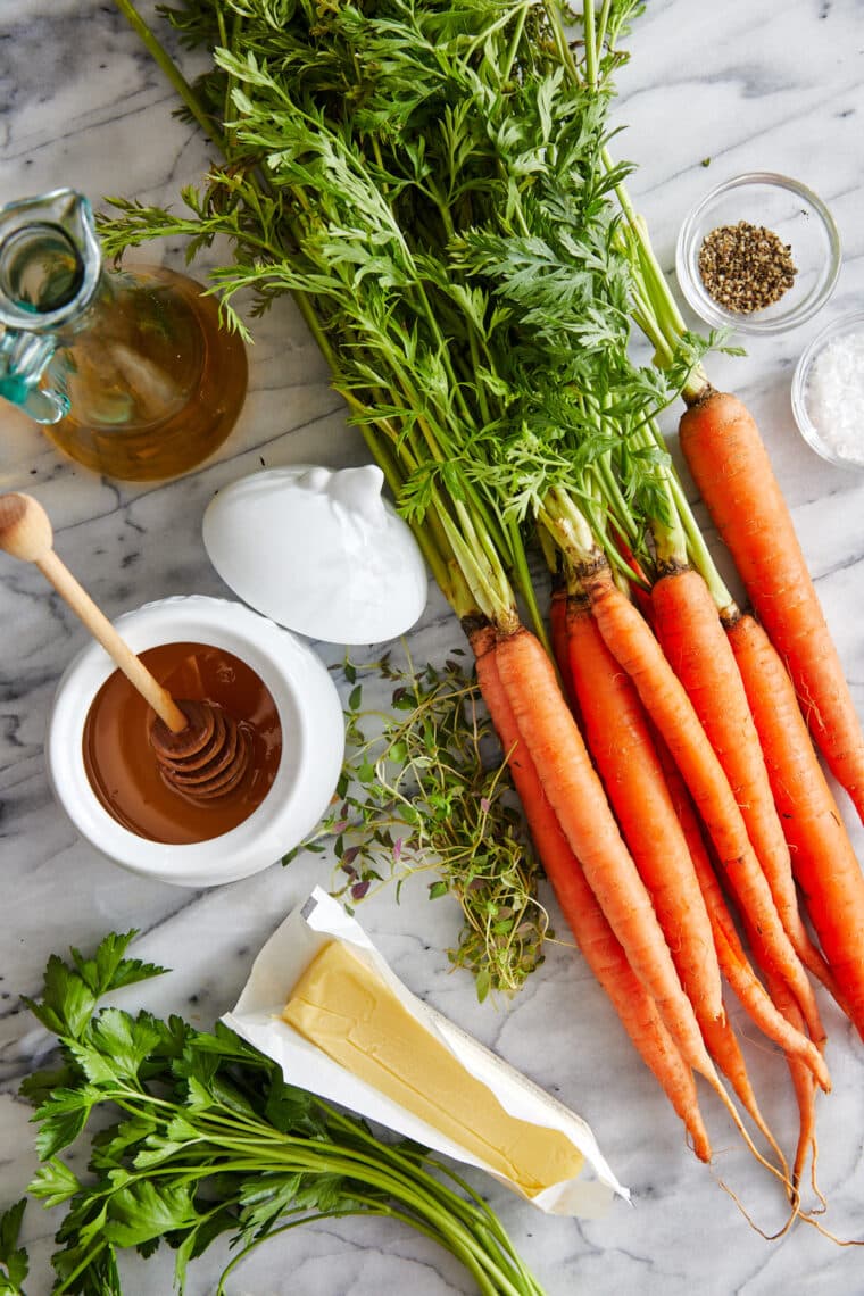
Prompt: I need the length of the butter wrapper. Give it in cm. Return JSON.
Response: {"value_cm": 15.4}

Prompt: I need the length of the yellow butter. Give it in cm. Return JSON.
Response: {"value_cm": 11.6}

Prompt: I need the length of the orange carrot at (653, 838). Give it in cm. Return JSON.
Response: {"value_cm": 21.3}

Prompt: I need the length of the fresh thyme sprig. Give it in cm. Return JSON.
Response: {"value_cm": 12.7}

